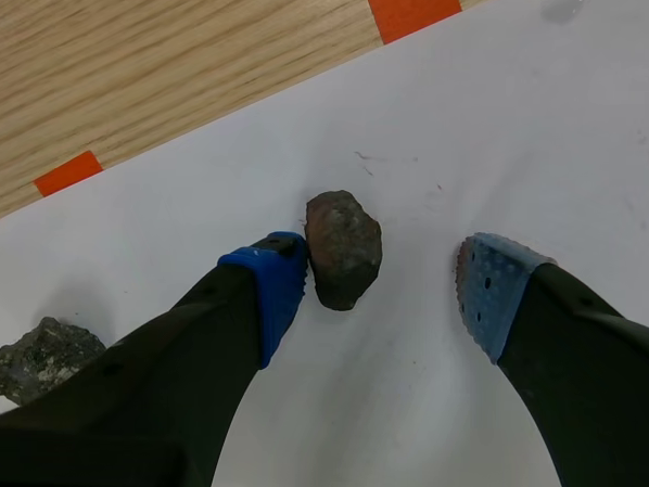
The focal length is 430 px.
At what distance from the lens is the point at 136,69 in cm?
11.1

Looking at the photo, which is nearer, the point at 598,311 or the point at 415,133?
the point at 598,311

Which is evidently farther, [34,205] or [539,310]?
[34,205]

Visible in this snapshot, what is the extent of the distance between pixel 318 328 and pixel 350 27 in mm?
81

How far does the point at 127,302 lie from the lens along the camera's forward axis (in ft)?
0.415

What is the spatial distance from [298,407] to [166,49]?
4.24 inches

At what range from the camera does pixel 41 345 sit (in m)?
0.115

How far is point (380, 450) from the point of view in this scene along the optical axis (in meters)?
0.134

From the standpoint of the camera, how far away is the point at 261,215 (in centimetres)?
11.7

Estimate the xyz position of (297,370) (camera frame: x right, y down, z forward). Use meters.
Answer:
(-0.008, 0.038, 0.128)

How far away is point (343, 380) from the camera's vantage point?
0.421 feet

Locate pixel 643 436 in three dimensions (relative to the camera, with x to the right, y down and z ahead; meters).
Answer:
(0.053, 0.032, 0.069)

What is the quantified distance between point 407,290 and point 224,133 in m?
0.065

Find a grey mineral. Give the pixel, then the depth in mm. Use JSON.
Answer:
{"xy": [33, 357], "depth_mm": 114}

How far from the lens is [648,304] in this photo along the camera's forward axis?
116 millimetres

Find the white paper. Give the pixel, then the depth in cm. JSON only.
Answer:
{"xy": [548, 140], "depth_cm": 10.7}

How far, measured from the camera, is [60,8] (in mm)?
108

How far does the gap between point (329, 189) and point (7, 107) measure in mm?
89

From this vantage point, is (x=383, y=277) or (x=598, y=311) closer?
(x=598, y=311)
